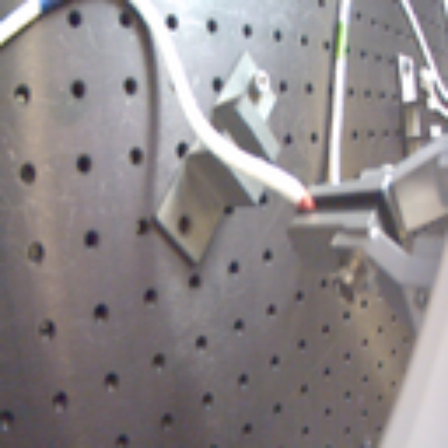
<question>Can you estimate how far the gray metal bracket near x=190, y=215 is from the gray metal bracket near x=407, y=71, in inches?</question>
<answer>9.9</answer>
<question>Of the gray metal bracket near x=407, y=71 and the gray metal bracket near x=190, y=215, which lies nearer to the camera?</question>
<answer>gray metal bracket near x=190, y=215</answer>
